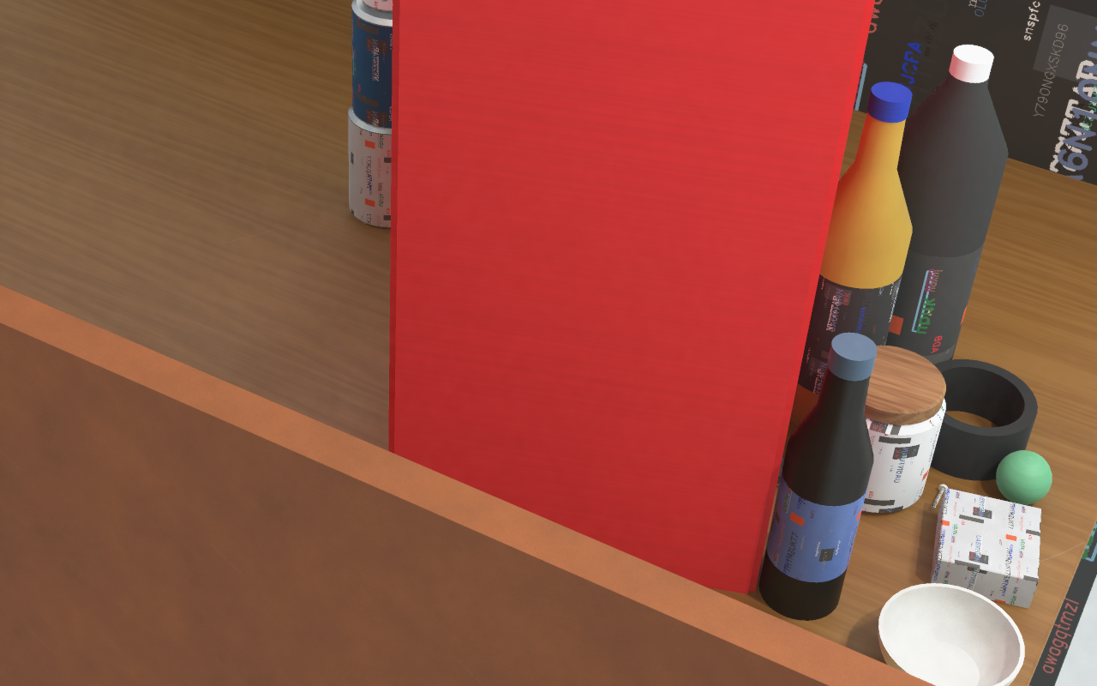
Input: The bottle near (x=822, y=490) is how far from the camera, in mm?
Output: 1154
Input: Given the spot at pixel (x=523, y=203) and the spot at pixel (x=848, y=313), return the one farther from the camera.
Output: spot at pixel (x=848, y=313)
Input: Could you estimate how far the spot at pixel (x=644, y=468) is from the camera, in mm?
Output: 1192
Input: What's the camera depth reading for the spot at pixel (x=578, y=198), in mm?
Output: 1064
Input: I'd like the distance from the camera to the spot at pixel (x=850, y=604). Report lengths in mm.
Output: 1248
